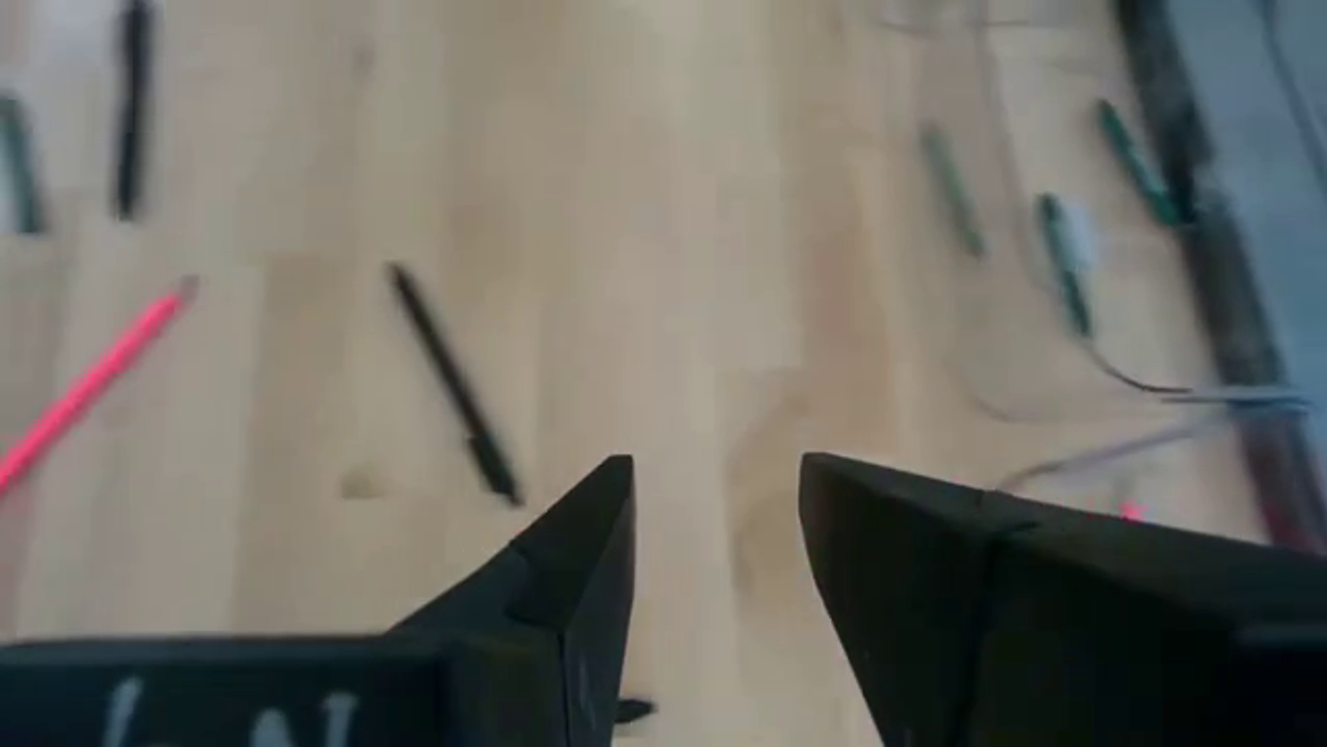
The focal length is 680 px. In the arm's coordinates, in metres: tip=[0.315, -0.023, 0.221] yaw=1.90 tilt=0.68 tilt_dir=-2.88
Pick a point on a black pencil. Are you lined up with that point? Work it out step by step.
Black pencil: at (490, 463)
Where the gripper would land, going straight down: (659, 556)
Error right in the image ≈ -0.085 m
Error up in the image ≈ 0.044 m
Image right, in the arm's axes = (cos(yaw), sin(yaw)) = (cos(1.90), sin(1.90)) = (-0.323, 0.946)
Image up, in the arm's axes = (-sin(yaw), cos(yaw)) = (-0.946, -0.323)
Move = error right · image right + error up · image up = -0.085 · (-0.323, 0.946) + 0.044 · (-0.946, -0.323) = (-0.014, -0.095) m
Goal = tip + move = (0.315, -0.023) + (-0.014, -0.095) = (0.301, -0.118) m
Distance to move = √((-0.014)² + (-0.095)²) = 0.096 m
Lined up (within 0.02 m)? 0.096 ≥ 0.02, so no
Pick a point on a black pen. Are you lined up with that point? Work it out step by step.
Black pen: at (135, 96)
Where the gripper would land, going straight down: (659, 556)
Error right in the image ≈ -0.298 m
Error up in the image ≈ 0.245 m
Image right, in the arm's axes = (cos(yaw), sin(yaw)) = (cos(1.90), sin(1.90)) = (-0.323, 0.946)
Image up, in the arm's axes = (-sin(yaw), cos(yaw)) = (-0.946, -0.323)
Move = error right · image right + error up · image up = -0.298 · (-0.323, 0.946) + 0.245 · (-0.946, -0.323) = (-0.136, -0.361) m
Goal = tip + move = (0.315, -0.023) + (-0.136, -0.361) = (0.179, -0.384) m
Distance to move = √((-0.136)² + (-0.361)²) = 0.386 m
Lined up (within 0.02 m)? 0.386 ≥ 0.02, so no
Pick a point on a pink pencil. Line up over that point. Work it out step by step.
Pink pencil: at (94, 382)
Where the gripper would land, going straight down: (659, 556)
Error right in the image ≈ -0.281 m
Error up in the image ≈ 0.079 m
Image right, in the arm's axes = (cos(yaw), sin(yaw)) = (cos(1.90), sin(1.90)) = (-0.323, 0.946)
Image up, in the arm's axes = (-sin(yaw), cos(yaw)) = (-0.946, -0.323)
Move = error right · image right + error up · image up = -0.281 · (-0.323, 0.946) + 0.079 · (-0.946, -0.323) = (0.016, -0.291) m
Goal = tip + move = (0.315, -0.023) + (0.016, -0.291) = (0.331, -0.314) m
Distance to move = √(0.016² + (-0.291)²) = 0.291 m
Lined up before moving (within 0.02 m)? 0.291 ≥ 0.02, so no
